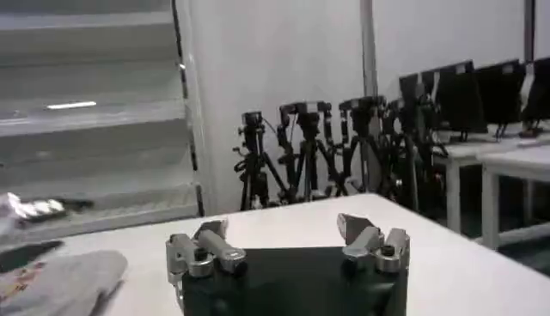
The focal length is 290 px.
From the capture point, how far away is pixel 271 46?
168.7cm

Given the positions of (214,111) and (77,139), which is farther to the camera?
(214,111)

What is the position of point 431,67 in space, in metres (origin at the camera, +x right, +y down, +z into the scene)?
(1.055, -0.661, 1.941)

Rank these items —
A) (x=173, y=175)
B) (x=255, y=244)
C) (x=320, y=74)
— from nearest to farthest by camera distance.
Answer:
(x=255, y=244), (x=173, y=175), (x=320, y=74)

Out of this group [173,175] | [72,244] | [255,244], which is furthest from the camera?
[173,175]

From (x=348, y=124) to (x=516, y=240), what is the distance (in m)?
1.045

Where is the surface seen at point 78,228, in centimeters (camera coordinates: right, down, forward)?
(-71.0, 23.2, 100.0)

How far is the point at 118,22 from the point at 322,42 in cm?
116.2

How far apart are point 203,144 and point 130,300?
1.234 meters

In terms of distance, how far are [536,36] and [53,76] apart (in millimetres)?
3013

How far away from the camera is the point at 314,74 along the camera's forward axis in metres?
1.769

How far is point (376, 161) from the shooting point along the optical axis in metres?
1.344

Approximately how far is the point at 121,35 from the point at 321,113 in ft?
3.009

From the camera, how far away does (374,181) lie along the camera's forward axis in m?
1.348

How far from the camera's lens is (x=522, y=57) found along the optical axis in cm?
206.6

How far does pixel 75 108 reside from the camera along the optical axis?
1312 mm

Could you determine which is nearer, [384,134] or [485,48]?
[384,134]

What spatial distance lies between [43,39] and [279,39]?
1.129m

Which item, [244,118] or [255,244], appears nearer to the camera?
[255,244]

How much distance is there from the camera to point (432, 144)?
4.239 feet

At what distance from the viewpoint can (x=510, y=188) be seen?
6.464 feet

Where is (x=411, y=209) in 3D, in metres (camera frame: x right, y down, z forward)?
(0.623, 0.214, 1.330)

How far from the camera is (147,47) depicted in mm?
1301
